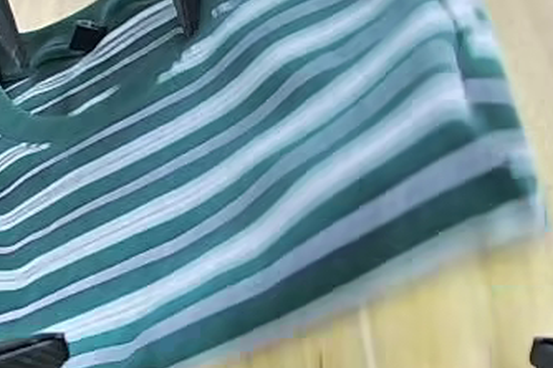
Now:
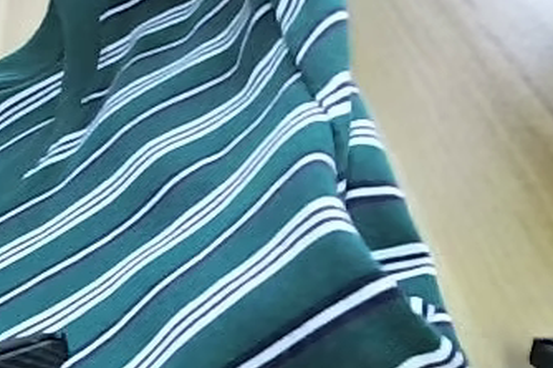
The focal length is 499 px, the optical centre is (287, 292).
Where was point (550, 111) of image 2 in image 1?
out of view
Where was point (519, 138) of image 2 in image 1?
out of view
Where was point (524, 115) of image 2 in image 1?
out of view
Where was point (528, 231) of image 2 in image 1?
out of view
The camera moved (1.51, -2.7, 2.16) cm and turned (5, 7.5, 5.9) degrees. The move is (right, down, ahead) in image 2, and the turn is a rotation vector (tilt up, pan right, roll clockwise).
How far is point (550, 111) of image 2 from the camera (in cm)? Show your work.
In image 1: out of view, so can't triangulate
Depth by eye ≈ 12.3 cm
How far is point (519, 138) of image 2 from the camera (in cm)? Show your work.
In image 1: out of view, so can't triangulate
Depth by eye ≈ 12.3 cm
